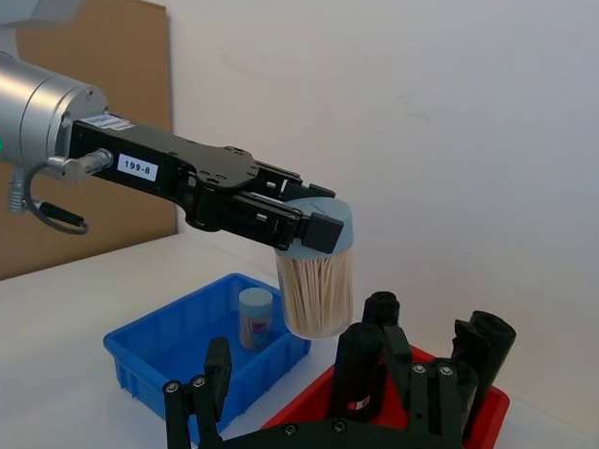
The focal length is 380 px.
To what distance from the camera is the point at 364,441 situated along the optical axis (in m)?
0.108

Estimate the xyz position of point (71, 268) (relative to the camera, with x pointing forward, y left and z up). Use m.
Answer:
(0.737, 0.452, -0.088)

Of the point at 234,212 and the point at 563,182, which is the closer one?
the point at 234,212

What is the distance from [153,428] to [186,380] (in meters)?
0.076

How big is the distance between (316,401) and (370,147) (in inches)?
14.11

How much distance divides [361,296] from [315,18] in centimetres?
45.1

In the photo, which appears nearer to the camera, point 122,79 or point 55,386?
point 55,386

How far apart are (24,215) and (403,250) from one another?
0.678 metres

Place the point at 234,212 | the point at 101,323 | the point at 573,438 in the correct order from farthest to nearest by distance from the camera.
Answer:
the point at 101,323, the point at 573,438, the point at 234,212

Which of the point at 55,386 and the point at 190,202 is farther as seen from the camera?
the point at 55,386

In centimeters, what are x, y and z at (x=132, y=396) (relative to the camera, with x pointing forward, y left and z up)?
(45.8, 20.6, -21.3)

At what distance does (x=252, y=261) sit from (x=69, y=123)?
2.057 feet

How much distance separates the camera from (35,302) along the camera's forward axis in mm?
630

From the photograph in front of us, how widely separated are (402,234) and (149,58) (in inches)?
23.90

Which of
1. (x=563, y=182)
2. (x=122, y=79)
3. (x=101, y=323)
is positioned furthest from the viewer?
(x=122, y=79)

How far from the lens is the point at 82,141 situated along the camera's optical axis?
19.3 cm

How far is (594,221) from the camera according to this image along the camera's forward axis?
1.340 ft

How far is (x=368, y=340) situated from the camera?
0.342 metres

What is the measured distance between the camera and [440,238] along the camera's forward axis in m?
0.530

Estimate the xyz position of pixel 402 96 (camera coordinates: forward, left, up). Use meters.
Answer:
(0.516, -0.142, 0.175)

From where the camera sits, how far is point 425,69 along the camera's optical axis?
1.598 feet

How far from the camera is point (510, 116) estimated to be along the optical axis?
43.8cm

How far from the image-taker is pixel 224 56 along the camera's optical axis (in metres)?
0.706
